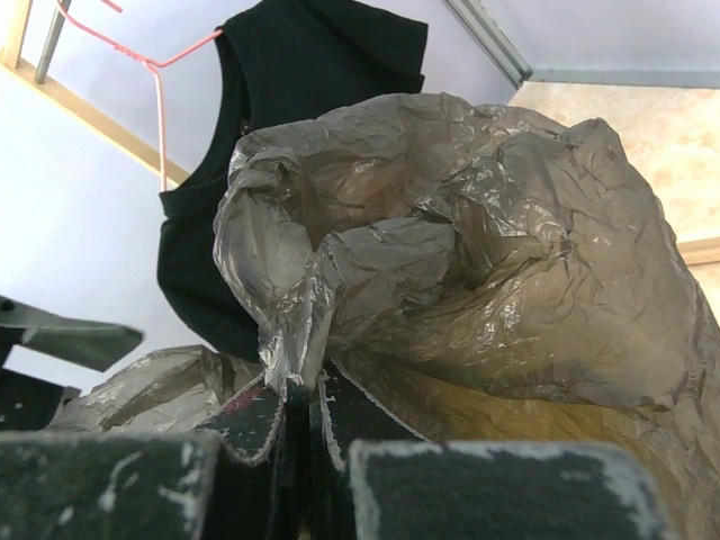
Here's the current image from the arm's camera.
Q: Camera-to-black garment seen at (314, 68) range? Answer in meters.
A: 0.569 m
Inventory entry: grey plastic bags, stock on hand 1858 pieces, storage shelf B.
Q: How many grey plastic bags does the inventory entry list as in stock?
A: 1858 pieces
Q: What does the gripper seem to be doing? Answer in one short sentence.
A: It seems to be gripping a thin plastic bag.
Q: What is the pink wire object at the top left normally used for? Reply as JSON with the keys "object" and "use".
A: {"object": "clothes hanger", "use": "hanging up clothes"}
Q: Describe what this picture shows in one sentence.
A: A worn dark gripper is at a crumpled, translucent grey plastic bag, with a black sleeveless garment and a pink hanger behind it against a pale wall.
